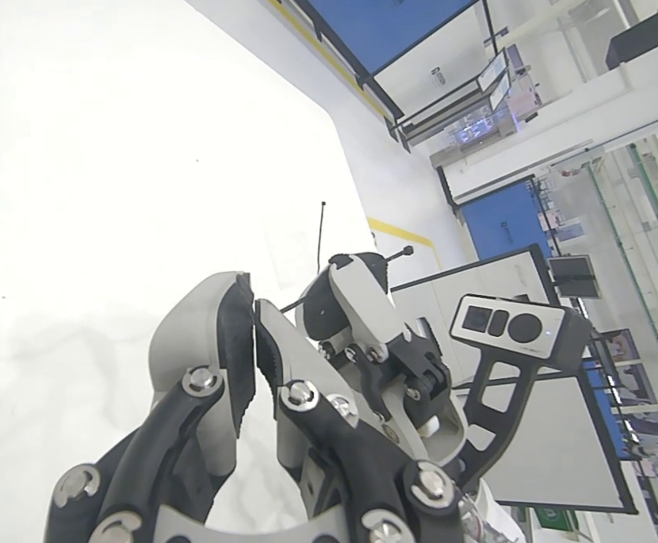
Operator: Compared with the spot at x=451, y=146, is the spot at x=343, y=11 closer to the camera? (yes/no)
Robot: Yes.
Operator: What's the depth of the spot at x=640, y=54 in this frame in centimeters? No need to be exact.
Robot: 343 centimetres.
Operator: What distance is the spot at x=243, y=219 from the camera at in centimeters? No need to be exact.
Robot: 38 centimetres.
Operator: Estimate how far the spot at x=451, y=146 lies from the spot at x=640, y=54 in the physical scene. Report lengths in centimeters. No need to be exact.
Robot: 143 centimetres.
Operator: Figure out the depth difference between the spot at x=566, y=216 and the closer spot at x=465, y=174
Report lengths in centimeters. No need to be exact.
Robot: 59 centimetres.
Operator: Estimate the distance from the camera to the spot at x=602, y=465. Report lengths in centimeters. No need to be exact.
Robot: 98 centimetres.
